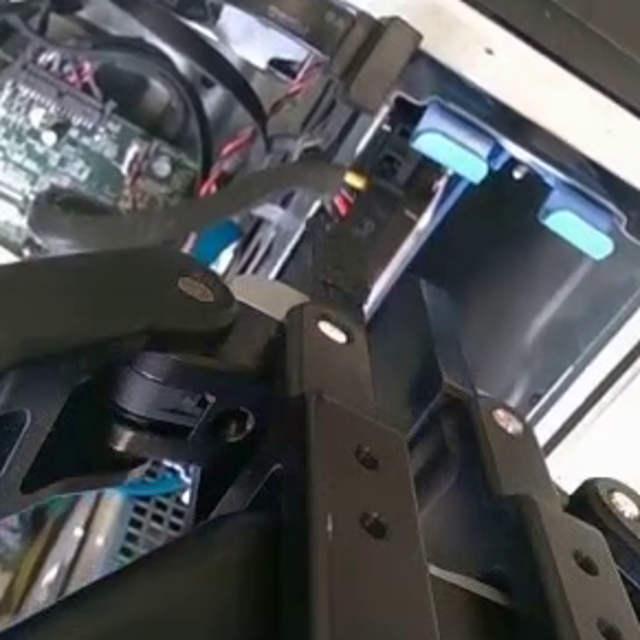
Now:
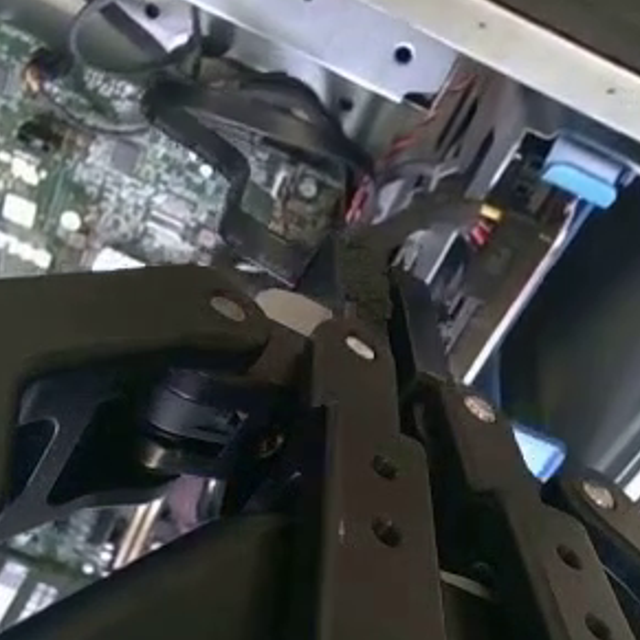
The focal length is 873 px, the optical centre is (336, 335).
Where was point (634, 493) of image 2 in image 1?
hidden
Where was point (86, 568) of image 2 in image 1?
out of view
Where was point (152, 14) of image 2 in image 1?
out of view
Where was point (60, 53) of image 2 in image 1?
out of view
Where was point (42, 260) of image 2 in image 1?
out of view
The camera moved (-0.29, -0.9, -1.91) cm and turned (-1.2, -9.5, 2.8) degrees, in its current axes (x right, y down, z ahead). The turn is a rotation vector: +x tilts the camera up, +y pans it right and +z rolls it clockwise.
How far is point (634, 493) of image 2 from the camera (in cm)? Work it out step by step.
In image 1: hidden, so can't triangulate
Estimated depth ≈ 21.9 cm
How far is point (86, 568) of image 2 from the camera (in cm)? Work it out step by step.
In image 1: out of view, so can't triangulate
Estimated depth ≈ 47.6 cm
